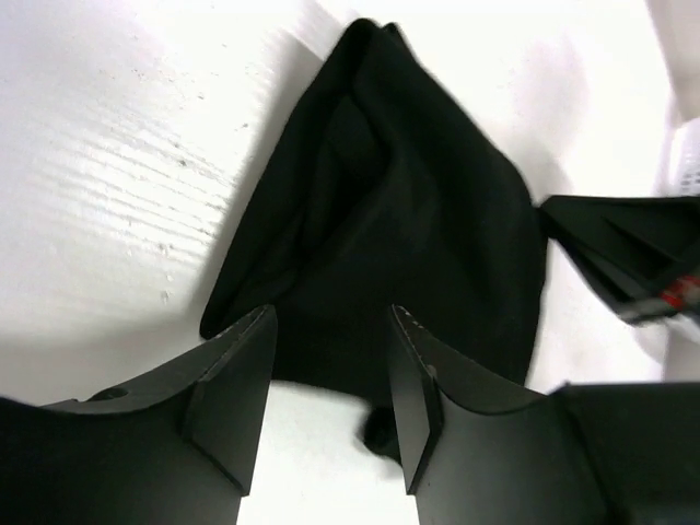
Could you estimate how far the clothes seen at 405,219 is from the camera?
20.2 centimeters
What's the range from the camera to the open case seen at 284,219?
not in view
